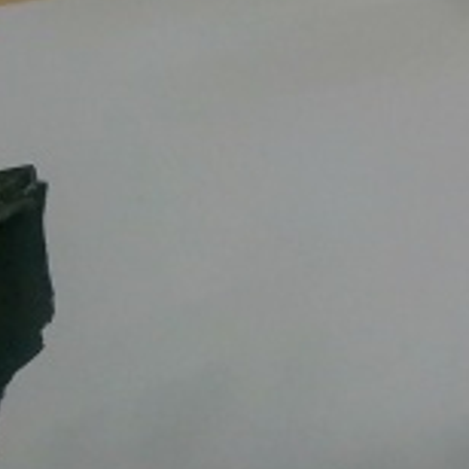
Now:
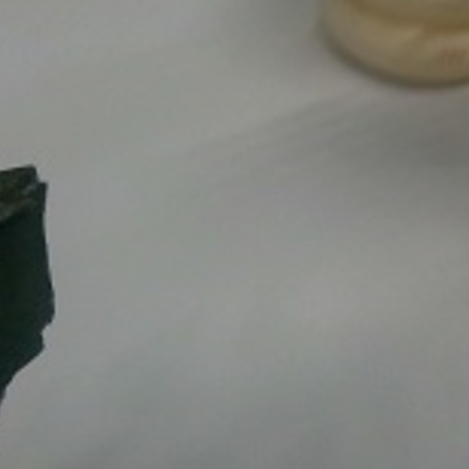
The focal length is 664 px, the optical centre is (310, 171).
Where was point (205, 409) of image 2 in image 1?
out of view
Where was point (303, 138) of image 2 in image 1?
out of view
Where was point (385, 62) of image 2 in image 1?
out of view
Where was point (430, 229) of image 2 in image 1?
out of view
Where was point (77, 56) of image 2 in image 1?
[326, 9]
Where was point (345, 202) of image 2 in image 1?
out of view
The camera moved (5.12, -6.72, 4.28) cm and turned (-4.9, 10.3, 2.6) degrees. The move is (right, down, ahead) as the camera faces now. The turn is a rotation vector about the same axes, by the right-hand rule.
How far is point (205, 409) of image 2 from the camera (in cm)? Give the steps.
Same point in image 1: out of view, so can't triangulate
Depth ≈ 19.7 cm
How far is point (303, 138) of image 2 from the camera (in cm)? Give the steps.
Same point in image 1: out of view, so can't triangulate
Depth ≈ 28.9 cm
